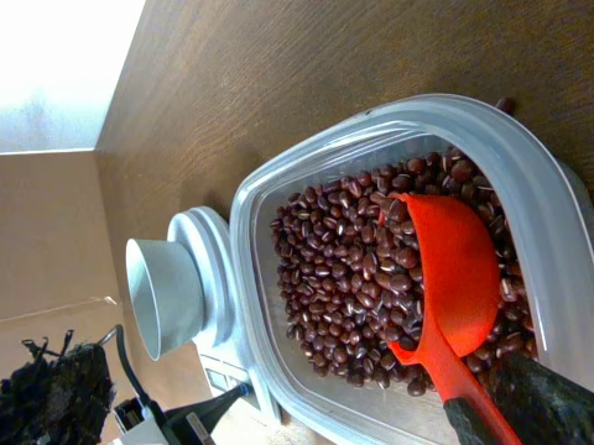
The surface at (349, 38) is at a depth of 23 cm.
Of the surface at (577, 236) and the surface at (27, 220), the camera is farther from the surface at (27, 220).
Seen from the camera, the surface at (306, 375) lies at a depth of 20 cm.
Of the surface at (524, 360) and the surface at (391, 267), the one sitting further away is the surface at (391, 267).
The range from the camera to the surface at (496, 83) is 16 cm.
